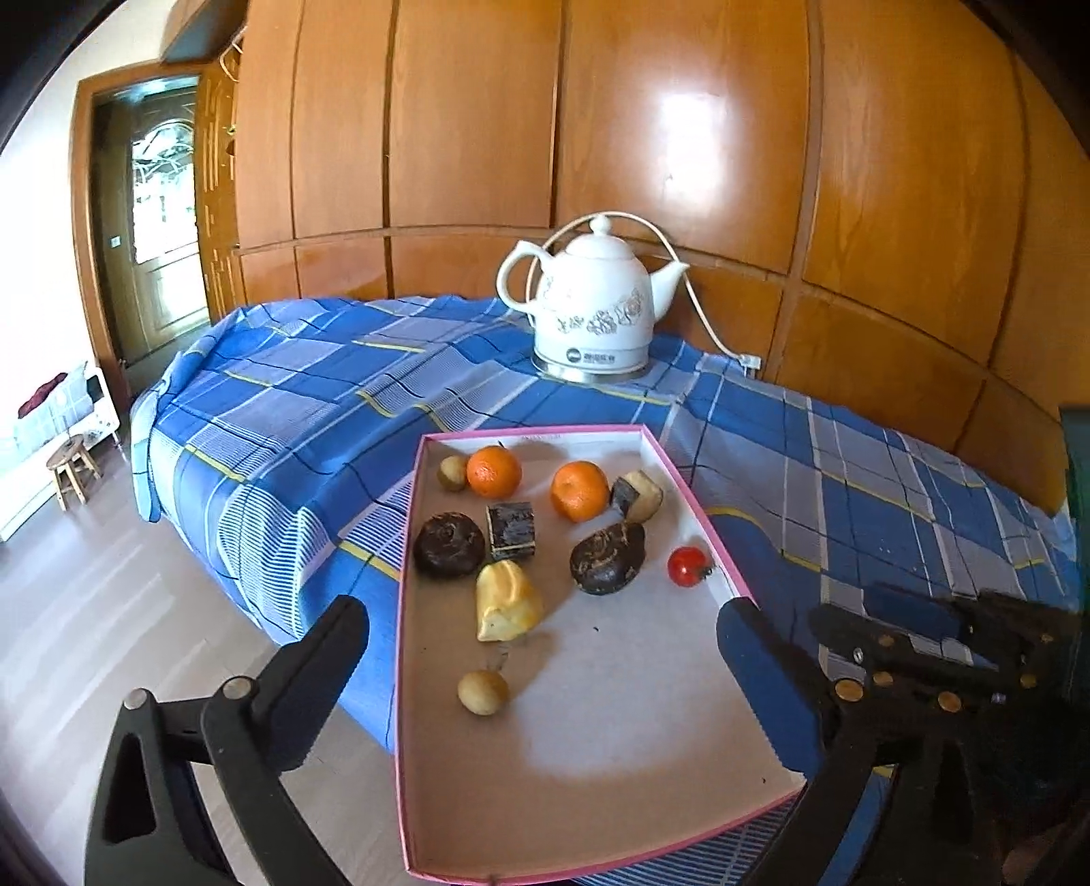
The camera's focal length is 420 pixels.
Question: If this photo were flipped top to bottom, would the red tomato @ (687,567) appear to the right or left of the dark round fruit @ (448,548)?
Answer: Right

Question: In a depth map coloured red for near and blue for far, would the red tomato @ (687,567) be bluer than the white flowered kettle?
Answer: No

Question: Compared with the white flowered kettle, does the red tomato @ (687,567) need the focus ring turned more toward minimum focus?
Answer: Yes

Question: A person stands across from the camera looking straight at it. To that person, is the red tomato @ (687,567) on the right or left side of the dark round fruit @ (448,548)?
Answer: Left

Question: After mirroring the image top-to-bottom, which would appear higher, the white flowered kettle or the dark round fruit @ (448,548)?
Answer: The dark round fruit

